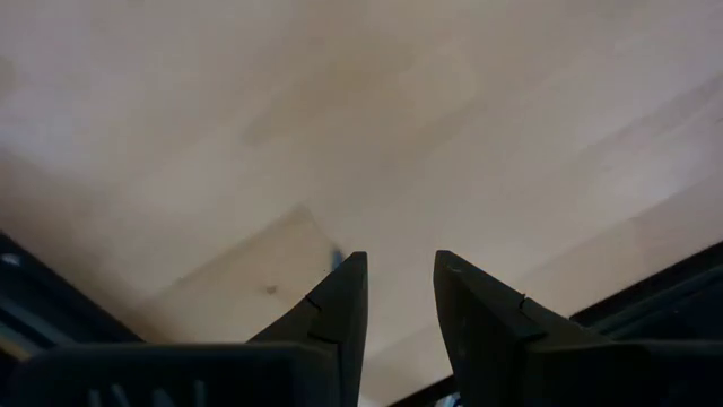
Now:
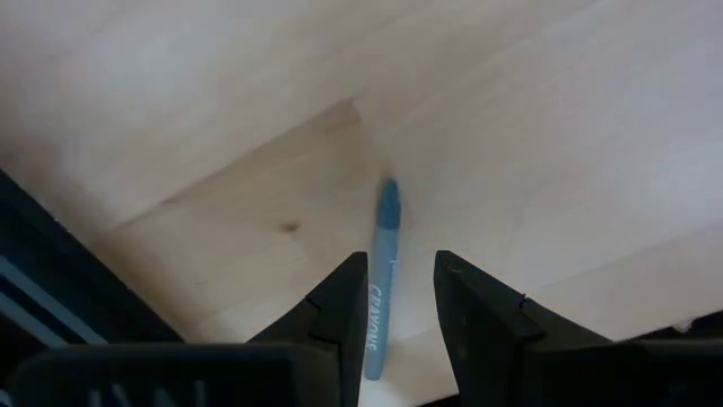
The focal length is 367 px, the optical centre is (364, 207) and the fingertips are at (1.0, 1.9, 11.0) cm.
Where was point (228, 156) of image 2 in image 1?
[222, 247]
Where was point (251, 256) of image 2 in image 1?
[244, 311]
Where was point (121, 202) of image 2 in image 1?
[146, 284]
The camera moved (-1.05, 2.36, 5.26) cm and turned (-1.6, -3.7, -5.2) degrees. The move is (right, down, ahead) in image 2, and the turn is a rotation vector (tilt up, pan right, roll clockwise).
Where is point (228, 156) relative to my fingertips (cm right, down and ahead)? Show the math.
Same point in image 1: (222, 247)
Lens distortion: small
Without the rotation = (222, 247) rotated by (1.6, 3.7, 5.2) degrees = (246, 224)
Parallax in y = 224 - 156 = 68 px
Pixels from centre = 224 - 207 = 17 px
Depth = (focal length * move down - pixels from centre * move ahead) / parallax = (367 * 2.36 - 17 * 5.26) / 68 = (866.12 - 89.42) / 68 = 776.7 / 68 = 11.4 cm
Right of the camera = (x - centre x) * depth / focal length = (228 - 364) * 11.4 / 367 = -4.2 cm
Down from the camera = (y - centre y) * depth / focal length = (156 - 207) * 11.4 / 367 = -1.6 cm
From the fingertips = (right, down, depth) - fingertips = (-4.2, -1.6, 11.4) - (1.0, 1.9, 11.0) = (-5.2, -3.5, 0.4) cm
Between the fingers? no
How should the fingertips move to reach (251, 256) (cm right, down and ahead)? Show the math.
Same point in image 1: (244, 311)
Lens distortion: small
Without the rotation = (244, 311) rotated by (1.6, 3.7, 5.2) degrees = (262, 288)
Parallax in y = 288 - 256 = 32 px
Pixels from centre = 288 - 207 = 81 px
Depth = (focal length * move down - pixels from centre * move ahead) / parallax = (367 * 2.36 - 81 * 5.26) / 32 = (866.12 - 426.06) / 32 = 440.06 / 32 = 13.8 cm
Right of the camera = (x - centre x) * depth / focal length = (251 - 364) * 13.8 / 367 = -4.2 cm
Down from the camera = (y - centre y) * depth / focal length = (256 - 207) * 13.8 / 367 = 1.8 cm
From the fingertips = (right, down, depth) - fingertips = (-4.2, 1.8, 13.8) - (1.0, 1.9, 11.0) = (-5.2, -0.1, 2.8) cm
Between the fingers? no
